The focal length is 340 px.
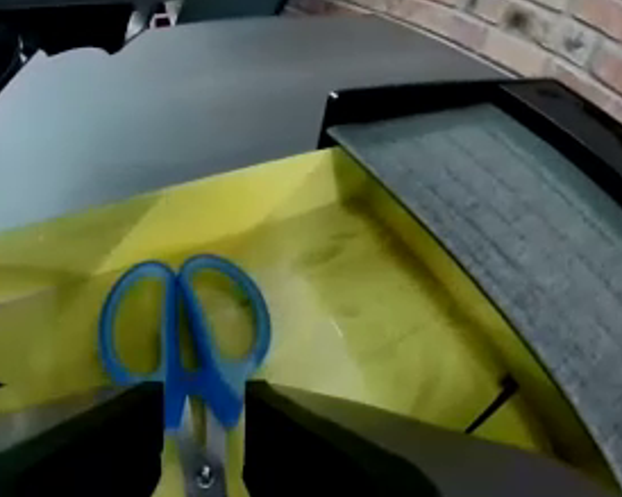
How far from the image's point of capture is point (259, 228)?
18.8 cm

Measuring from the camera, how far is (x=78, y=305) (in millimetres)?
134

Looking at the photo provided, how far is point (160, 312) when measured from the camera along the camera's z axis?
0.14m

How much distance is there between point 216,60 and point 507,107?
1.006 ft

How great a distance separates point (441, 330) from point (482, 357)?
24 millimetres

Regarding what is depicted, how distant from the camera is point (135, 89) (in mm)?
287

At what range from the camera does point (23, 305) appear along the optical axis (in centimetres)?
12.5

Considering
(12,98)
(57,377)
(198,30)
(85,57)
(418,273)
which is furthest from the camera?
(198,30)

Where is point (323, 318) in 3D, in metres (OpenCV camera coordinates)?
(0.006, 0.032, 0.162)

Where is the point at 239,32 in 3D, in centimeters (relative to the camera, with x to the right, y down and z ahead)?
(-8.9, -31.7, 44.2)

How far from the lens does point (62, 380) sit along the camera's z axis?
113 millimetres

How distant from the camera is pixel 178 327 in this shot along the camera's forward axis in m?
0.14

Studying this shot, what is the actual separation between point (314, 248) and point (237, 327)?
2.42 inches

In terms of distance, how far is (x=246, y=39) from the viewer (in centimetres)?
42.4

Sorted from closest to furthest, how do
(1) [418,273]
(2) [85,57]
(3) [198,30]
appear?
1. (1) [418,273]
2. (2) [85,57]
3. (3) [198,30]

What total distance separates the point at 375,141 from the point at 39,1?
14.9 centimetres

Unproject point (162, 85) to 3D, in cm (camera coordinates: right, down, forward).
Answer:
(-14.2, -16.6, 29.8)

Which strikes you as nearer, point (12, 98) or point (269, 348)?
point (269, 348)

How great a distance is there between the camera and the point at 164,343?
0.13 metres

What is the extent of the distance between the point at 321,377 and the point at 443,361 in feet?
0.19

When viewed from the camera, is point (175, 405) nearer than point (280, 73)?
Yes

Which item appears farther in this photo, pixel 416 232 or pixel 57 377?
pixel 416 232

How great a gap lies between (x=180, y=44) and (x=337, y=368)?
0.44 meters
